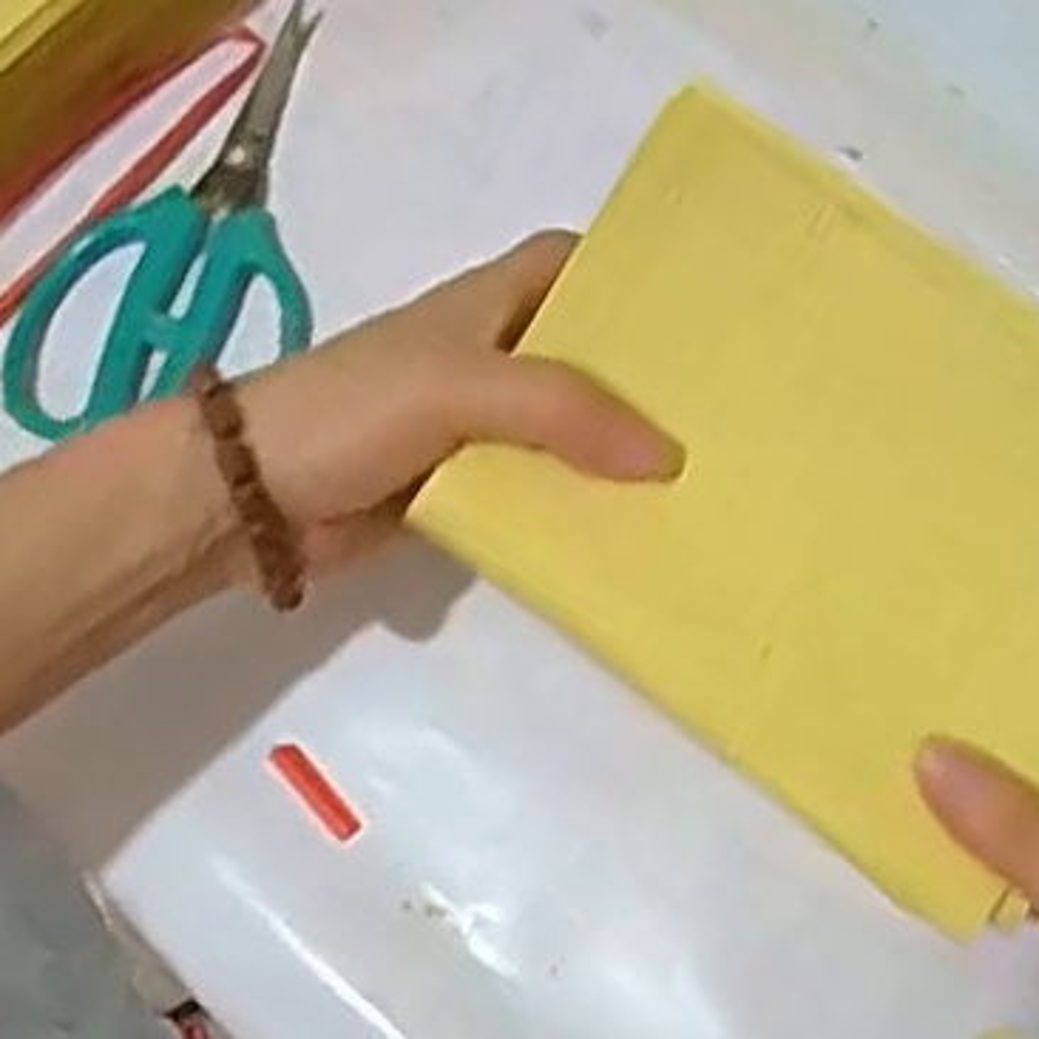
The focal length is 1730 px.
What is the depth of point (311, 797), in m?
0.471
